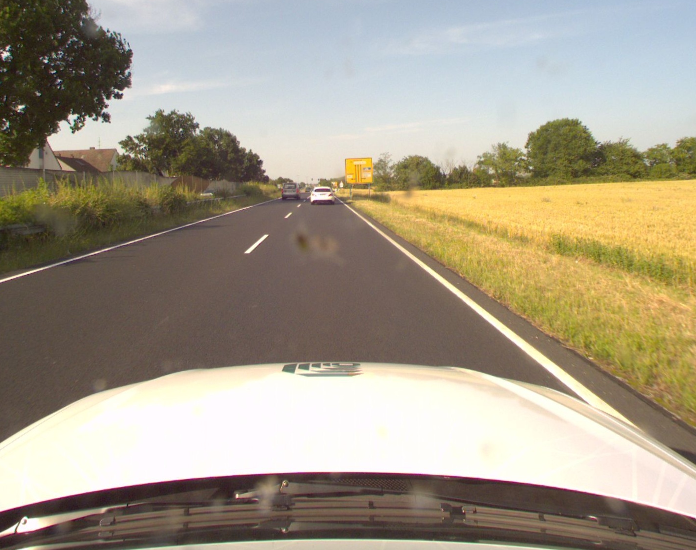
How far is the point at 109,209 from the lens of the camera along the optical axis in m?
14.9

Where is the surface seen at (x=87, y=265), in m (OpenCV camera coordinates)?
(-5.22, -0.18, 9.33)

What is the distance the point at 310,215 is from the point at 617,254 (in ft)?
49.0

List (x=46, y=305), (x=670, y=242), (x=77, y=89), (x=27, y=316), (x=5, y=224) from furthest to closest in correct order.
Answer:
(x=77, y=89)
(x=670, y=242)
(x=5, y=224)
(x=46, y=305)
(x=27, y=316)

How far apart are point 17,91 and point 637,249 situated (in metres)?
37.2

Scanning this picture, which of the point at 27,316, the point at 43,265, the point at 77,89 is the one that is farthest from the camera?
the point at 77,89

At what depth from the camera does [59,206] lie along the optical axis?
12425 mm

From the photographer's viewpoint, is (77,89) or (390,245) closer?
(390,245)

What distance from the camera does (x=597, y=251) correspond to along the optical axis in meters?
12.7

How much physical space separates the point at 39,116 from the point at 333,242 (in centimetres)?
3119

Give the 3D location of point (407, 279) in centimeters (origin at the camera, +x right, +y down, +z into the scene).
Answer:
(92, 3, 797)

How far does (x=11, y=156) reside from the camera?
33059 mm

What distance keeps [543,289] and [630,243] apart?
292 inches

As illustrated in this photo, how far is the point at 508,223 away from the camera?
64.0ft

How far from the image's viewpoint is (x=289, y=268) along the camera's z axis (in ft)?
29.1

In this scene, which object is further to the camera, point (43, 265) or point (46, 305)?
point (43, 265)

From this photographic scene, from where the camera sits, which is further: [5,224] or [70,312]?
[5,224]

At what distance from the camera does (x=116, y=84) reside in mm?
35113

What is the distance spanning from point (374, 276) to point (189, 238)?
805 centimetres

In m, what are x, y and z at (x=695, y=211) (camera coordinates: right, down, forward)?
(15.85, -2.99, 22.99)

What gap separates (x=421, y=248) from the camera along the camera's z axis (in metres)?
11.7

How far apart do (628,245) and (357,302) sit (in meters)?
9.00

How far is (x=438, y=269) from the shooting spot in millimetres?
8829
